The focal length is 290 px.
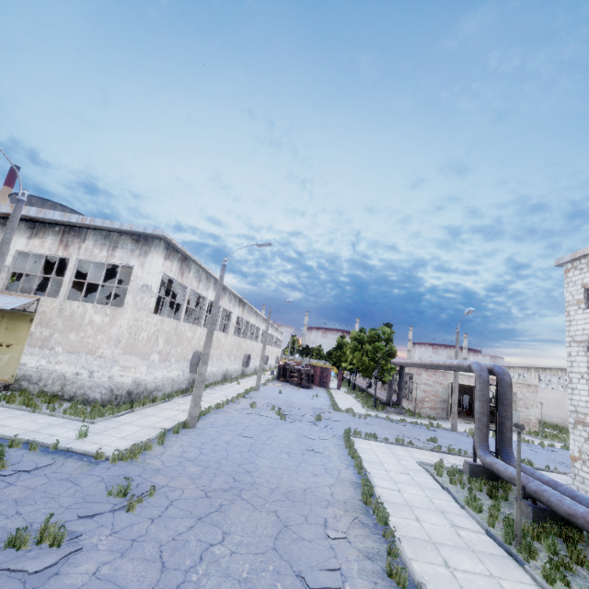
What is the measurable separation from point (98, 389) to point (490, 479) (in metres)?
20.1

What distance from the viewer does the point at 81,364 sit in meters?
16.4

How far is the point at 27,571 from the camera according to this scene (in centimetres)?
489

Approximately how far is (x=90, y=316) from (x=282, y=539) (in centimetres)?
1584

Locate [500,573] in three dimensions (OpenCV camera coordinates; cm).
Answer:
(486, 661, 696)

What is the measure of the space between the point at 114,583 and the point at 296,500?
17.1 ft

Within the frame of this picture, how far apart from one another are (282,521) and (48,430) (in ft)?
33.0

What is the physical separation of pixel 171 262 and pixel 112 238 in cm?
356

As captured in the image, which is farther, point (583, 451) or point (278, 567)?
point (583, 451)

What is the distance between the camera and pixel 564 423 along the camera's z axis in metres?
38.7

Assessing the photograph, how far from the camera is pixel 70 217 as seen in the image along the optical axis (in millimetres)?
17672

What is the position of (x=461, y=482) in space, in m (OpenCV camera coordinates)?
(7.02, 7.91, 12.38)

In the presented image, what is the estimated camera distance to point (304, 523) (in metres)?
7.82

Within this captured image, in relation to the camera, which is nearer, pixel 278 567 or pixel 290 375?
pixel 278 567

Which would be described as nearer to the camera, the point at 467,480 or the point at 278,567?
the point at 278,567

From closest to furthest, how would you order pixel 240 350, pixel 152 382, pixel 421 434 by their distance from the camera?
1. pixel 152 382
2. pixel 421 434
3. pixel 240 350

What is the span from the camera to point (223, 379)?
33656 mm

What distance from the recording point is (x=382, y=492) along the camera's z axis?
10.5m

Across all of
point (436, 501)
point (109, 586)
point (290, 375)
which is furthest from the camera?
point (290, 375)

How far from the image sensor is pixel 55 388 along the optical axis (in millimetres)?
16188

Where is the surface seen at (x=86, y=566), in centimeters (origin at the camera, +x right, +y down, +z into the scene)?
(-377, 495, 536)

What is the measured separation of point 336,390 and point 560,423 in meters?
29.8

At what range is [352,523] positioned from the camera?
8188mm
